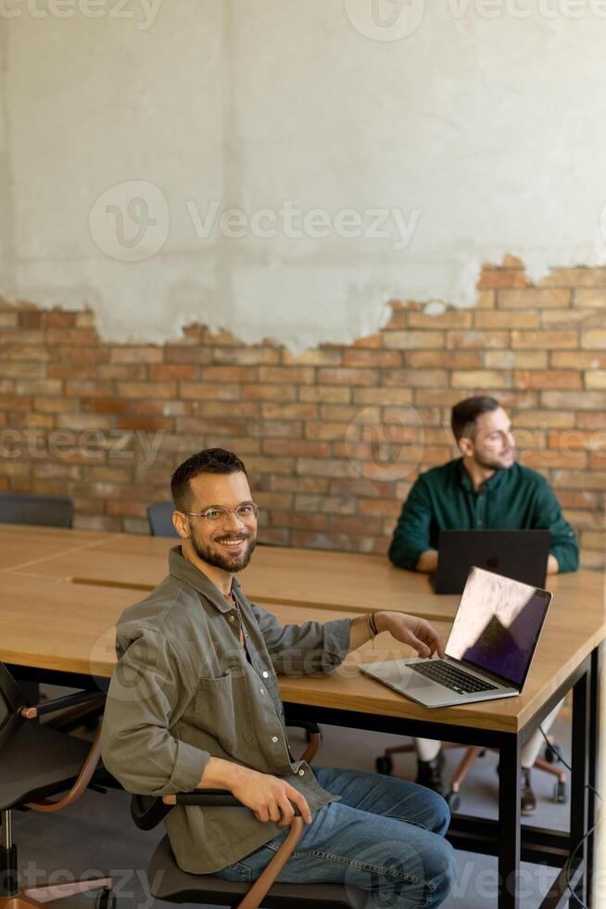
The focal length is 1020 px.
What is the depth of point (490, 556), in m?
3.08
